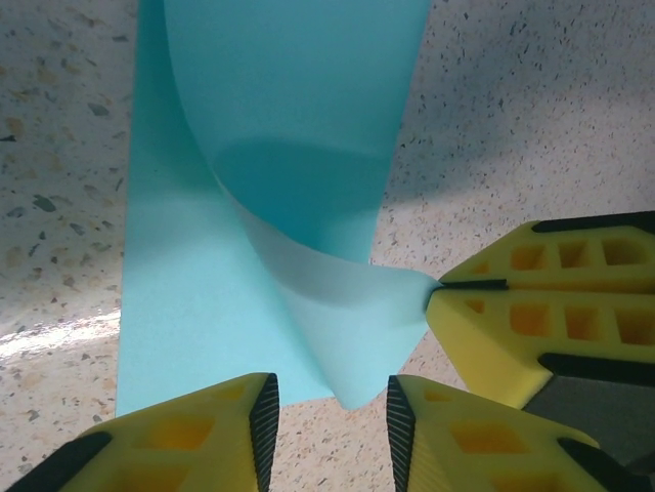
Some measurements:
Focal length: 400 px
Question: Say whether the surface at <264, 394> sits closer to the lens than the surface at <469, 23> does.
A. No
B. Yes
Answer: B. Yes

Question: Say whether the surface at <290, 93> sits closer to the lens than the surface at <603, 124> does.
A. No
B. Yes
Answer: B. Yes

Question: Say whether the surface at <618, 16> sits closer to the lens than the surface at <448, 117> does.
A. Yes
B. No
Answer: B. No

